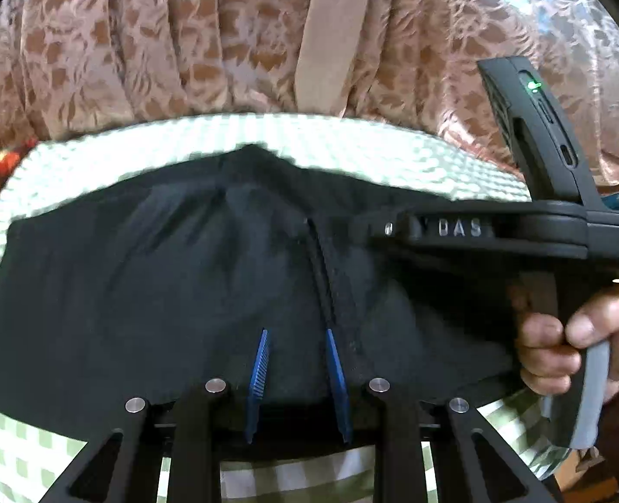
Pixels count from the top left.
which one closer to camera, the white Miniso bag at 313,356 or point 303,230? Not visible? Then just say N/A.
N/A
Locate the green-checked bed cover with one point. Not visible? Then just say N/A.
298,496
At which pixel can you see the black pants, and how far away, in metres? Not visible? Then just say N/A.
159,284, 0.14 metres
